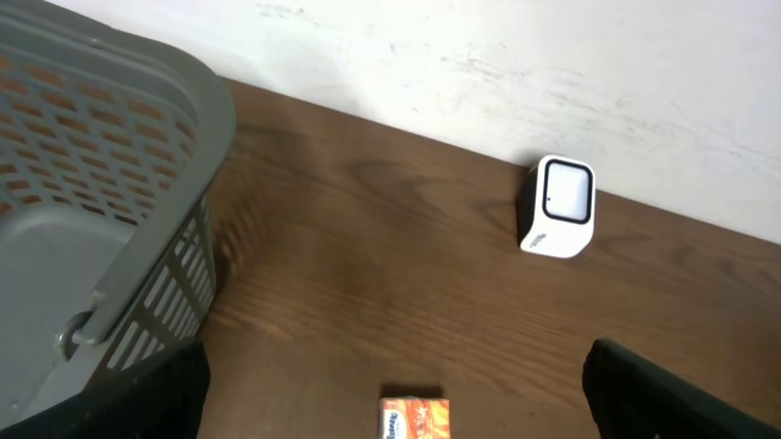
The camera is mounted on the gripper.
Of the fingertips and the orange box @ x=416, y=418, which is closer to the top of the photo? The fingertips
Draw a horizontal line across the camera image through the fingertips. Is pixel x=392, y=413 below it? Yes
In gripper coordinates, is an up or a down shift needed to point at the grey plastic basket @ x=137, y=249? Down
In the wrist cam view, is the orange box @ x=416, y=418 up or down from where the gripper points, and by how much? 28.9 centimeters down
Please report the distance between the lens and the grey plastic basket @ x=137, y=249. 21.5 centimeters
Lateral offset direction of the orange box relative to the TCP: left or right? Right
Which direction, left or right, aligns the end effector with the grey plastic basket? Left
